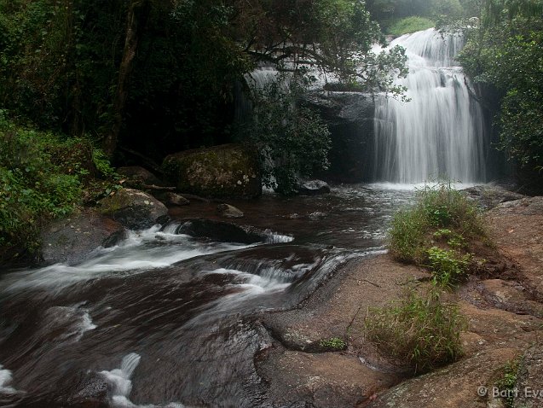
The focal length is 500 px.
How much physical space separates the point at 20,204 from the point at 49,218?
54 centimetres

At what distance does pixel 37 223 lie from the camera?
7868 millimetres

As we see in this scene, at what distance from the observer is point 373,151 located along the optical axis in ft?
54.1

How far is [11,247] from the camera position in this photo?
751 centimetres

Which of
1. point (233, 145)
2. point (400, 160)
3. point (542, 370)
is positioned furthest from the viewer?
point (400, 160)

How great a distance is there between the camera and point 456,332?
4.07m

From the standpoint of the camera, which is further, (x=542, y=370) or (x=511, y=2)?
(x=511, y=2)

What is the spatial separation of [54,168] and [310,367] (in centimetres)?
708

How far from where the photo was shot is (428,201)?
698cm

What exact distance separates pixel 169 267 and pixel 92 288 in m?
1.11

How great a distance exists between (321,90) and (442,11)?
15.2 m

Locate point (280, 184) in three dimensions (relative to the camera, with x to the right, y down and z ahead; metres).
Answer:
(0.24, -0.48, 12.73)

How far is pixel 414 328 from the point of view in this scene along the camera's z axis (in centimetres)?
408

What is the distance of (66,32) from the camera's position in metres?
11.3

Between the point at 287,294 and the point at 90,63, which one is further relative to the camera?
the point at 90,63

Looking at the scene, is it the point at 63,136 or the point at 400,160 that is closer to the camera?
the point at 63,136

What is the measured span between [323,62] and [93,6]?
5527mm

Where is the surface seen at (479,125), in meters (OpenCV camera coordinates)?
(7.11, -2.70, 17.36)

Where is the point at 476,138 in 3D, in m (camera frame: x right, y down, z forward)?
(7.04, -2.23, 17.39)

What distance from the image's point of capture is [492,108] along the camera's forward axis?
17174 millimetres

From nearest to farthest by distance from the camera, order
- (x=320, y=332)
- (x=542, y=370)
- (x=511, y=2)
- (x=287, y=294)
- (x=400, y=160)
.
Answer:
(x=542, y=370)
(x=320, y=332)
(x=287, y=294)
(x=511, y=2)
(x=400, y=160)

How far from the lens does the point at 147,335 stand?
5.05m

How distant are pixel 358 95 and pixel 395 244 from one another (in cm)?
1070
